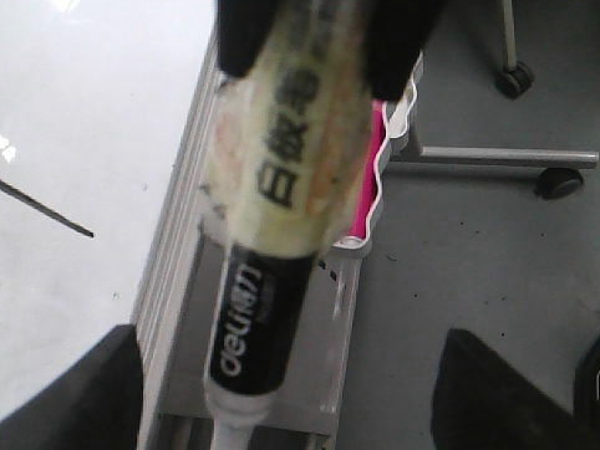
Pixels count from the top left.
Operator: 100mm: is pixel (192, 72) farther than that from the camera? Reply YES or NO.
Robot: YES.
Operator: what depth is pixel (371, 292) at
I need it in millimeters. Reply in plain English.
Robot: Pixel (371, 292) sits 1081mm from the camera.
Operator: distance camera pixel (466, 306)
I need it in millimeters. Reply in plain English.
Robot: Pixel (466, 306) appears at a camera distance of 1026mm.
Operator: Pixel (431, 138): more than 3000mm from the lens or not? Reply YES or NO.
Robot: NO.
